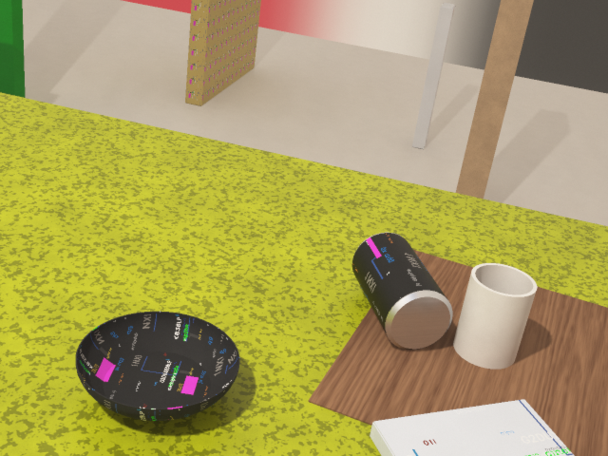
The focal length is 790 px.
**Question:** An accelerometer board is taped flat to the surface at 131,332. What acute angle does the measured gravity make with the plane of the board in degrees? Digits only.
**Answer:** 37

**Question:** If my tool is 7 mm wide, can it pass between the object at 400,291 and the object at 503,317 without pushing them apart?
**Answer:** yes

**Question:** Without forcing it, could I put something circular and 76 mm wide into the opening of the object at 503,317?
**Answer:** no

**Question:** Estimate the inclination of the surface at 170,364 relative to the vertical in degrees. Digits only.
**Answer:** 90

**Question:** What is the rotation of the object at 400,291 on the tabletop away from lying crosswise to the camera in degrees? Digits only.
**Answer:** 77

